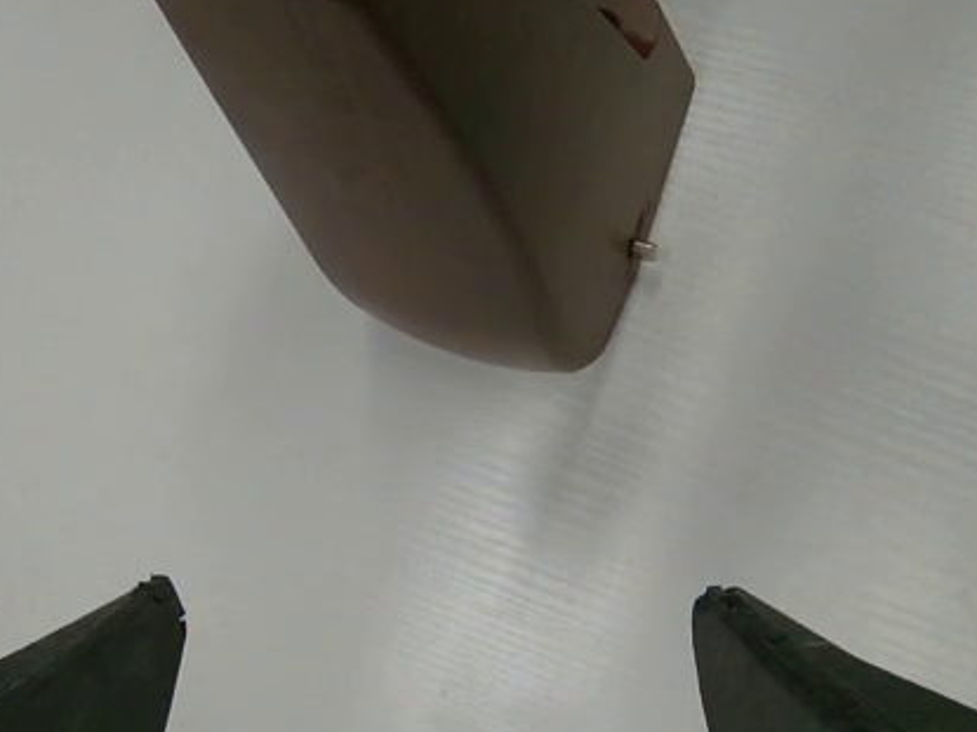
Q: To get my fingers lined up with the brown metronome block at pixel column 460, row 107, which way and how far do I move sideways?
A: Right 3 mm.
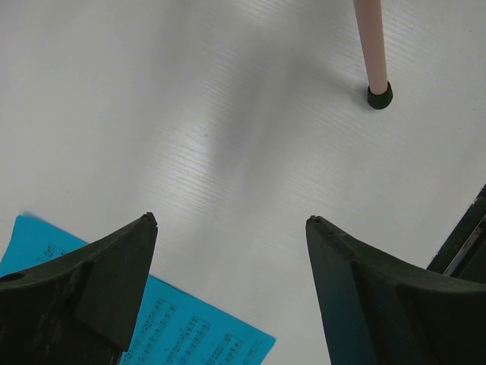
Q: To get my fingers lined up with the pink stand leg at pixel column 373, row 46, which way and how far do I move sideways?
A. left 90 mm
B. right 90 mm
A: B
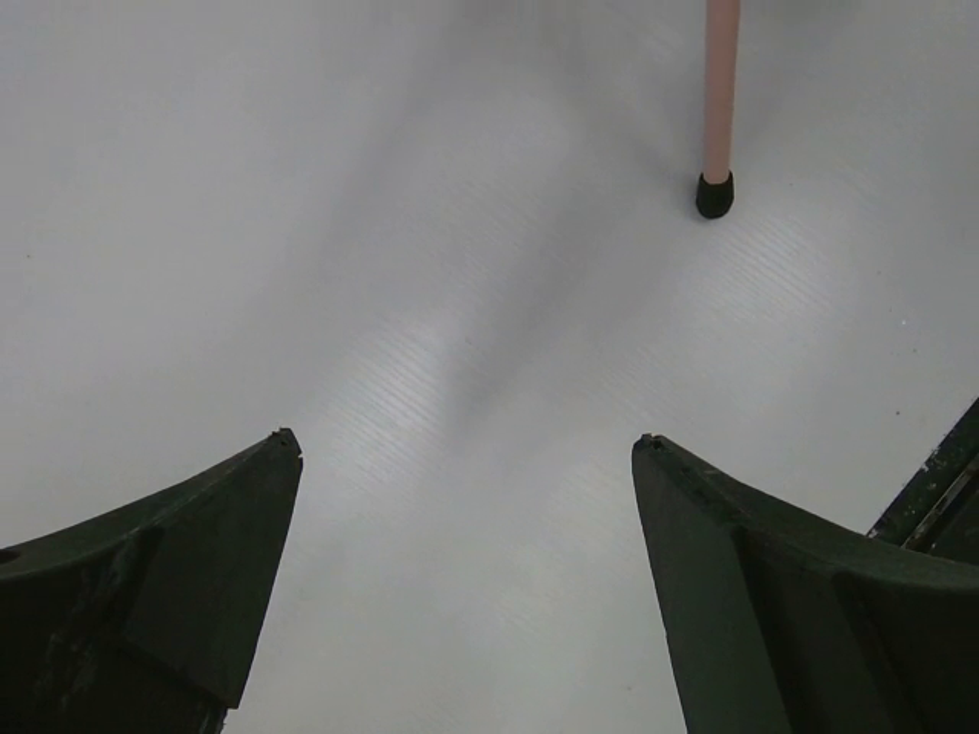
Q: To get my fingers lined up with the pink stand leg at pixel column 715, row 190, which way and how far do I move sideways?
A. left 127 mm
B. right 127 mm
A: B
